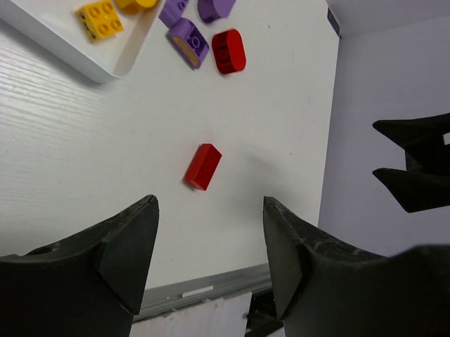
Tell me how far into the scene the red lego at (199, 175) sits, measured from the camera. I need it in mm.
400 mm
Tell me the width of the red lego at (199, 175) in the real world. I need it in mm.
38 mm
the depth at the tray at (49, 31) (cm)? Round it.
23 cm
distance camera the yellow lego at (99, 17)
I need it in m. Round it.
0.27 m
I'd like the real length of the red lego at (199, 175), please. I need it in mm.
67 mm
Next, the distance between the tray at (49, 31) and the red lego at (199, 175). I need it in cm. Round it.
24 cm
